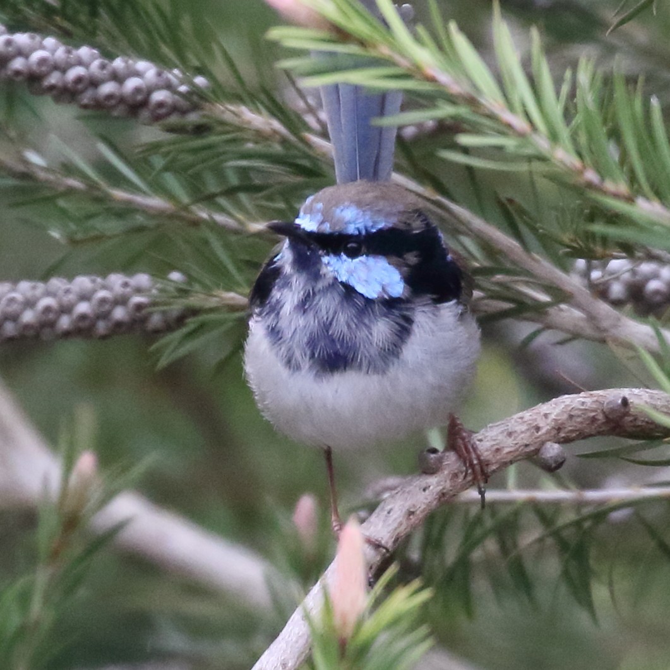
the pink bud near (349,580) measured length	1.0 in
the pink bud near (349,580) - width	0.3 in
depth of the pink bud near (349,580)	12.1 in
